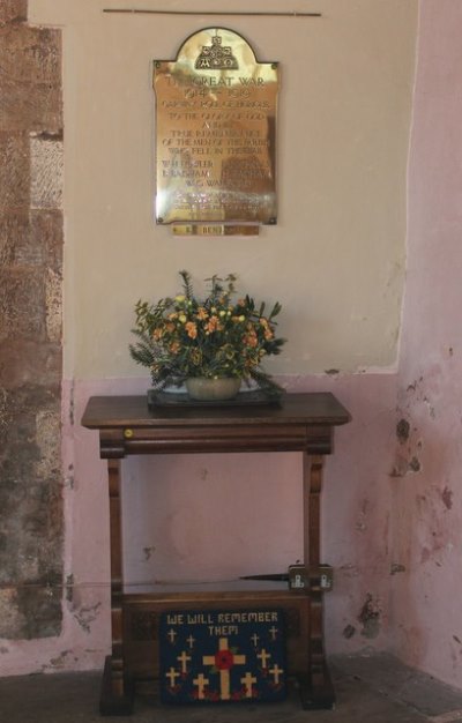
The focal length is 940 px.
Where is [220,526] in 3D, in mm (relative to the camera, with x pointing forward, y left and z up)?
(3324, 39, -585)

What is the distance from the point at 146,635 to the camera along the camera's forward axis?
309 cm

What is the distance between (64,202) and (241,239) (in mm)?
617

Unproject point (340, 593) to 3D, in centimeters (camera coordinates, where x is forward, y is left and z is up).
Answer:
(338, -39, -84)

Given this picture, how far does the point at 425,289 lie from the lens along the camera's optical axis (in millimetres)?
3182

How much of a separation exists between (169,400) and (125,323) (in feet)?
1.19

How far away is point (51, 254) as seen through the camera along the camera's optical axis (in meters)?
3.18

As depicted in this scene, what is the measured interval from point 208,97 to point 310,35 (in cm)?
41

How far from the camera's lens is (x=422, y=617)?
322 centimetres

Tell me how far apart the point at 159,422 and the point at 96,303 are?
0.61 meters

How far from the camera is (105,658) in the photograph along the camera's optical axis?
10.7 feet

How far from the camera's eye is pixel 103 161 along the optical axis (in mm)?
3160

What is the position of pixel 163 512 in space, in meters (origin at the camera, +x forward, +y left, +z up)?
(3.30, 0.24, -0.53)

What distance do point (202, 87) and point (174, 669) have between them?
193cm

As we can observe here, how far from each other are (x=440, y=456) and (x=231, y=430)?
76 centimetres

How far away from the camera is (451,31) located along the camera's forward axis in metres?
3.03

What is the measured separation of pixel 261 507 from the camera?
11.0ft

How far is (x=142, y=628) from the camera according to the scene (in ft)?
10.1
